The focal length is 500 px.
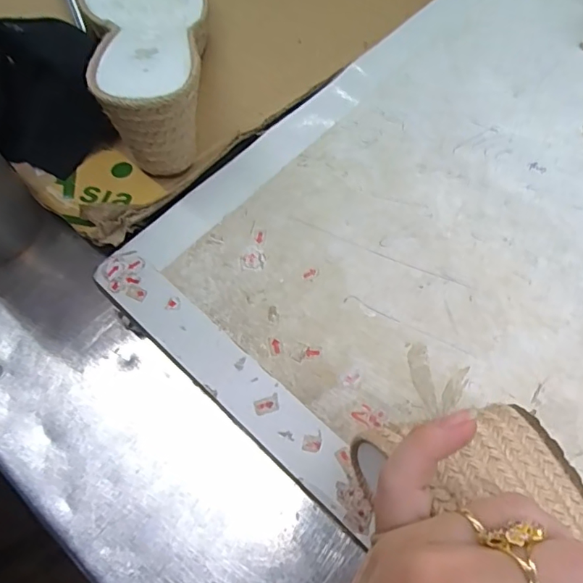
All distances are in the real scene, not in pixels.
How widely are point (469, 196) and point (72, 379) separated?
0.247 metres

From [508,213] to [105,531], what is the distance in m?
0.269

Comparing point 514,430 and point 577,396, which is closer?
point 514,430

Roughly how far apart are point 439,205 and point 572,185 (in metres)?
0.083

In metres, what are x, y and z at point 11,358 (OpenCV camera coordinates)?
(-0.152, 0.036, 0.282)

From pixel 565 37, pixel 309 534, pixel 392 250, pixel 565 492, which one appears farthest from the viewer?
pixel 565 37

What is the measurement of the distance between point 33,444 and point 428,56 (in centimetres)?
34.2

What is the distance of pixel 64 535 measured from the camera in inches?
9.47

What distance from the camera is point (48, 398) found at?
27.1 centimetres

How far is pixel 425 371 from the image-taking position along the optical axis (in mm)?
248

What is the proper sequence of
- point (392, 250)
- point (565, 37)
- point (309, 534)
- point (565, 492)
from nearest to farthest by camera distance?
point (565, 492), point (309, 534), point (392, 250), point (565, 37)

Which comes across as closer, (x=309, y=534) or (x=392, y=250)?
(x=309, y=534)

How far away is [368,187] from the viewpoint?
30.0 cm

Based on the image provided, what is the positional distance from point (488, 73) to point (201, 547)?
0.337m

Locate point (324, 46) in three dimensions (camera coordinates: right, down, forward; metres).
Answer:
(0.026, -0.186, 0.374)

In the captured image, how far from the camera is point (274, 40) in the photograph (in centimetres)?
37.0

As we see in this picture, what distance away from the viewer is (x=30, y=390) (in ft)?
0.895

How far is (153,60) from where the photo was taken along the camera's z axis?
0.267 metres

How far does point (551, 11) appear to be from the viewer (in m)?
0.358

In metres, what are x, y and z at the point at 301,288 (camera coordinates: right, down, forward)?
(0.006, -0.002, 0.272)

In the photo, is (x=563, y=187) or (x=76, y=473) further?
(x=563, y=187)

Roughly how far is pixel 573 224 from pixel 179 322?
0.228 m

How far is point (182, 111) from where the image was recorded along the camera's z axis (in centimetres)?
25.3
